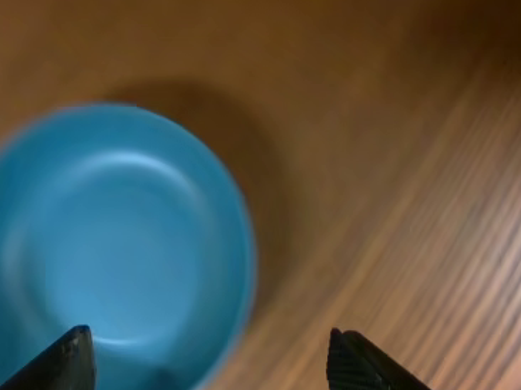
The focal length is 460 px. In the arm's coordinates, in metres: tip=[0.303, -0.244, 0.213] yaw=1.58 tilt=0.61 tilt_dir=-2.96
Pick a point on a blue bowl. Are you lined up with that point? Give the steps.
Blue bowl: pixel (100, 236)
Going straight down, the gripper lands at: (265, 285)
Gap right in the image ~ -0.120 m
Gap up in the image ~ 0.033 m
Image right, in the arm's axes = (cos(yaw), sin(yaw)) = (cos(1.58), sin(1.58)) = (-0.009, 1.000)
Image up, in the arm's axes = (-sin(yaw), cos(yaw)) = (-1.000, -0.009)
Move = gap right * image right + gap up * image up = -0.120 * (-0.009, 1.000) + 0.033 * (-1.000, -0.009) = (-0.032, -0.120) m
New position = tip + move = (0.303, -0.244) + (-0.032, -0.120) = (0.271, -0.364) m
Distance to move = sqrt((-0.032)**2 + (-0.120)**2) = 0.124 m
Lined up (within 0.02 m)? 0.124 >= 0.02, so no
